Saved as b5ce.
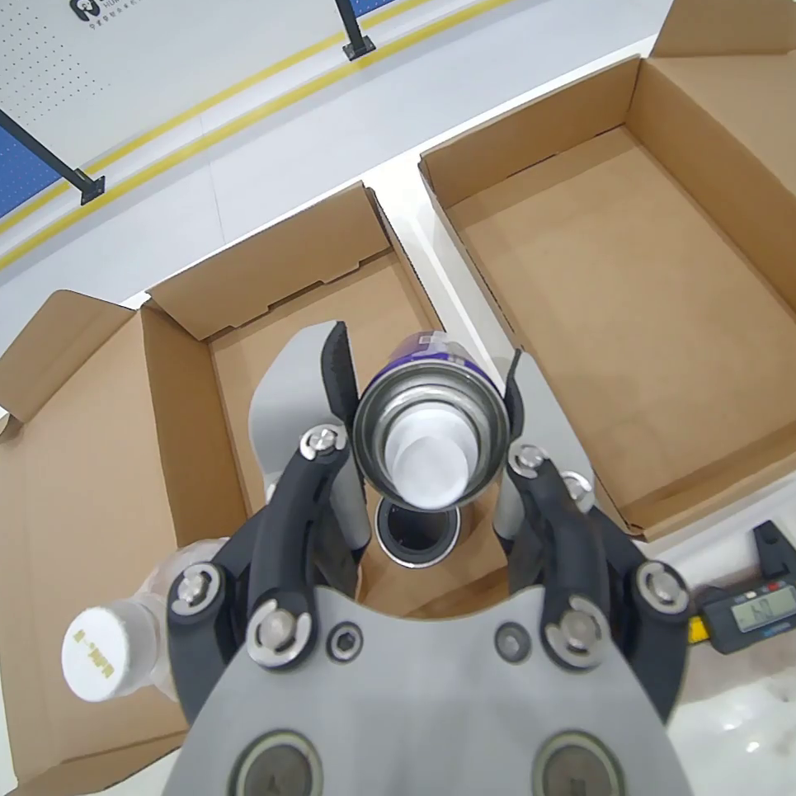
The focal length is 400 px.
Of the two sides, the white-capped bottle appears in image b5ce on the left.
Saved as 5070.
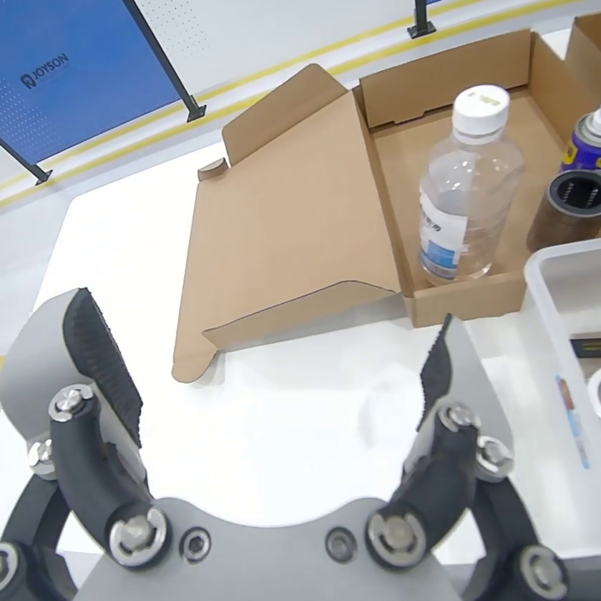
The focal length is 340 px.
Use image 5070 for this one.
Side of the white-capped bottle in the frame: right.
